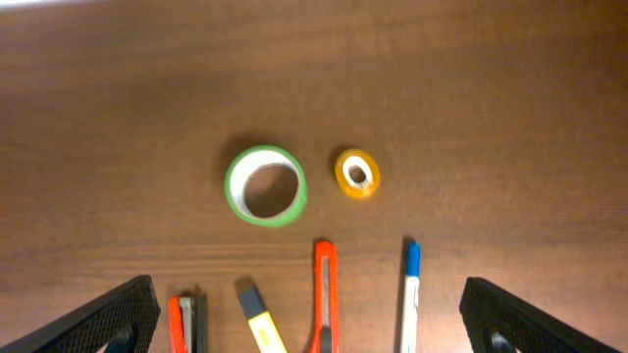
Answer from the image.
**What's the z-distance of the surface at (303, 194) from the camera? I need it in cm.**
around 35.9 centimeters

**I need the actual distance from the surface at (461, 45) to the surface at (151, 115), not the on-screen one. I need it in cm.**
around 43.6 centimeters

**What's the distance to the surface at (65, 160) from the camera position? I need it in cm.**
around 43.1 centimeters

**Work out how far the surface at (205, 176) is from the surface at (303, 194). I need it in cm.**
around 14.1 centimeters

**From this vantage point, how far off is the surface at (151, 115)? I need it in cm.**
around 43.7 centimeters

**What's the distance from my viewpoint to the surface at (461, 45)? I need it in cm.**
around 43.2 centimeters

**If I'm looking through this camera, how far away is the surface at (199, 280)? I need it in cm.**
around 38.7 centimeters

**How far does the camera sit from the surface at (205, 176)? I need it in cm.**
around 41.3 centimeters

